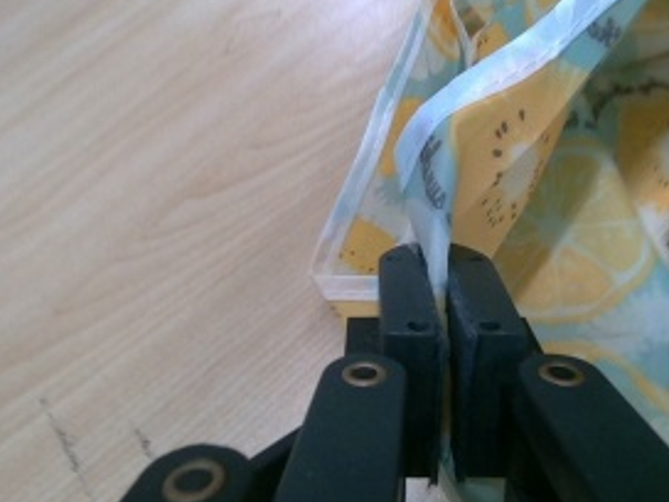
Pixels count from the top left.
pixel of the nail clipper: can't see any nail clipper
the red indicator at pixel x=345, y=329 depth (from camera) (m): no red indicator in this image
